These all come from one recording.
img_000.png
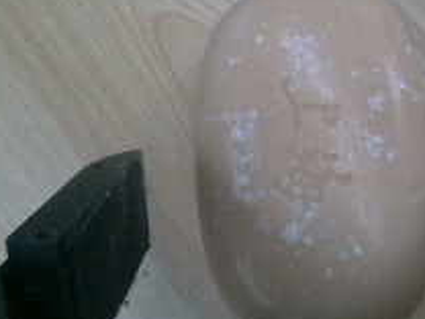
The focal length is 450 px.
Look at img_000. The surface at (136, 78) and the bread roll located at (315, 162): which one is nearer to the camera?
Closer: the bread roll located at (315, 162)
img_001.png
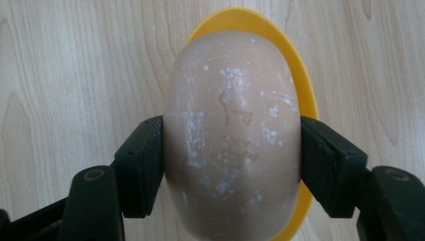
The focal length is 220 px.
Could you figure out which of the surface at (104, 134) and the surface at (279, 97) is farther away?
The surface at (104, 134), I'd say.
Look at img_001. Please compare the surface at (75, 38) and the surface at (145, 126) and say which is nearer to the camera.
The nearer one is the surface at (145, 126).
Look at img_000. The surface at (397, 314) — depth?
That's 9.4 cm.
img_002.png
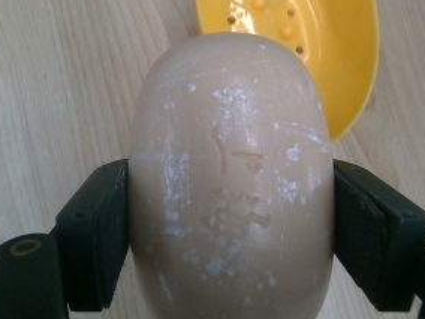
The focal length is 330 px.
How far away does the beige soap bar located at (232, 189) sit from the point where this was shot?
7.0 cm.
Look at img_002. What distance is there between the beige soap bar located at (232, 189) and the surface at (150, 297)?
Roughly 3.3 cm in a straight line.
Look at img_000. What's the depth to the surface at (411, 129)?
9.4 cm.
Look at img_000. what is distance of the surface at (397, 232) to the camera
Maybe 9.1 cm.
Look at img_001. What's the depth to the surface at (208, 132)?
It's 7.0 cm away.
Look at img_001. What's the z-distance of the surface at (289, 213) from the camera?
Approximately 7.7 cm.
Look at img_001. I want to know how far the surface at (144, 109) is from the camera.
Approximately 16.7 cm.
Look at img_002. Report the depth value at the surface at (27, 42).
That's 18.7 cm.
